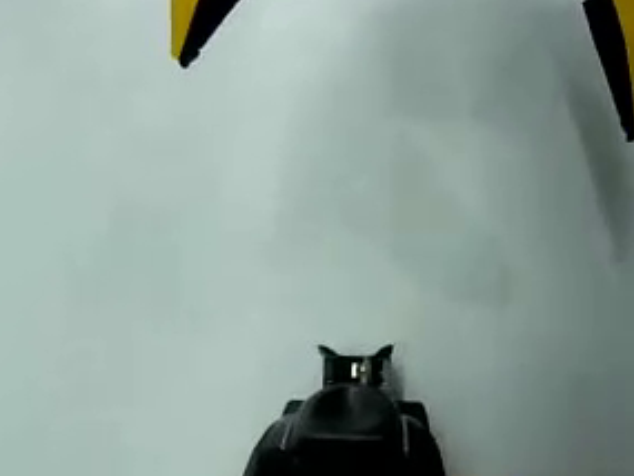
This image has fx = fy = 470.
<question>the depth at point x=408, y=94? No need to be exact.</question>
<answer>9 inches</answer>
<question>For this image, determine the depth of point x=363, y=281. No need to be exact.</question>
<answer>7 inches</answer>
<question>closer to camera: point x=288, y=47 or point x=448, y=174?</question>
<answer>point x=448, y=174</answer>
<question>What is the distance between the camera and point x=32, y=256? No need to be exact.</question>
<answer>8 inches</answer>
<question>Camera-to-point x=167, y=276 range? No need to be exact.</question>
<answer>8 inches</answer>
